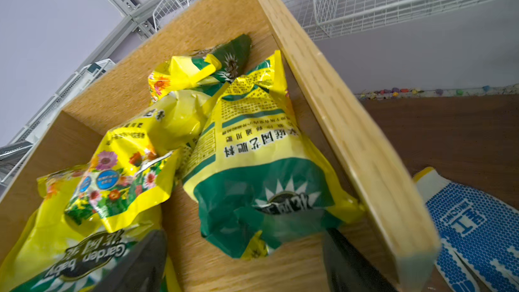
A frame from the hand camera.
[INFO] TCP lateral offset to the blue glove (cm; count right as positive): 34.8
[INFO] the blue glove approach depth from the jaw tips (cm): 13.8
